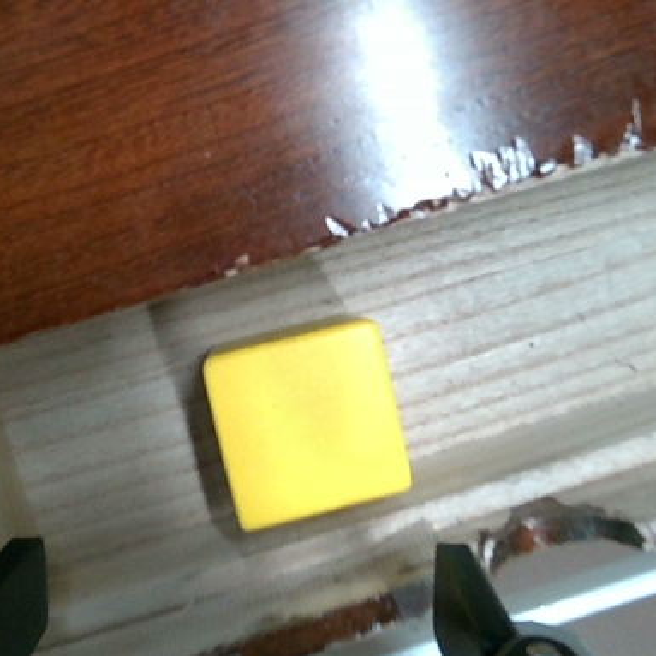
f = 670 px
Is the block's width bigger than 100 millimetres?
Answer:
No.
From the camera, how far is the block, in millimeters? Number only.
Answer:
181
